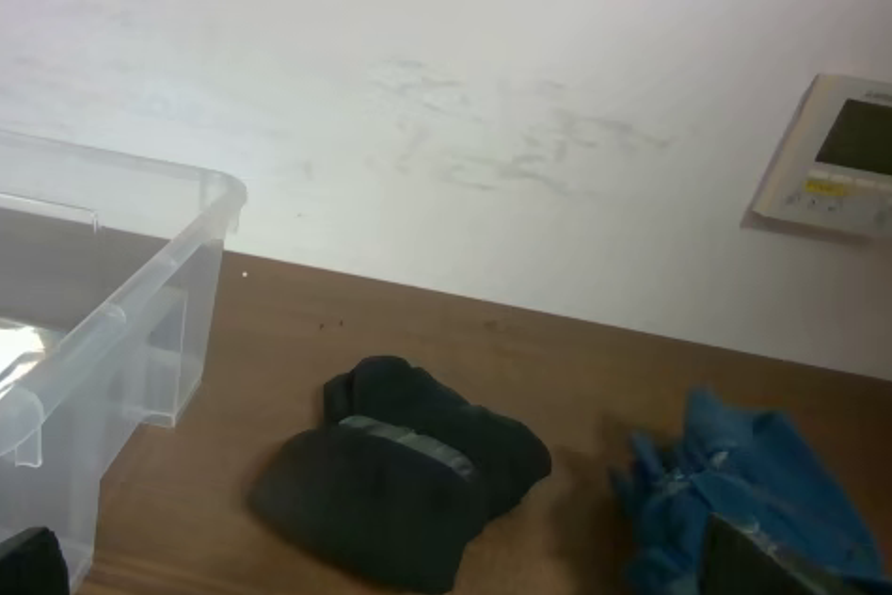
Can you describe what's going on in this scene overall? A brown wooden surface sits against a scuffed white wall, with a clear plastic bin on the left and a dark bundle of fabric in the middle. A crumpled blue cloth item lies on the right, below a white wall-mounted control panel with a dark screen. Dark shapes at the bottom corners look like the tips of a gripper.
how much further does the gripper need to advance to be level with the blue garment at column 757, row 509 0.167 m.
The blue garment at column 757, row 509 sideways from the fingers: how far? 0.198 m to the right.
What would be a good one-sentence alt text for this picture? Dark and blue fabric items lie on a brown wooden surface beside a clear plastic bin, with a white control panel on the wall behind.
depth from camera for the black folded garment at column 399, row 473 0.308 m.
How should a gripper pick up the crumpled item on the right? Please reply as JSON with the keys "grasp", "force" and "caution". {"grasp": "pinch a raised fold of the fabric from above", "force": "gentle but firm enough that the cloth does not slip", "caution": "lift slowly, since loose parts may dangle or snag"}
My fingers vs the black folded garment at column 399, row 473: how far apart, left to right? 0.021 m to the right.
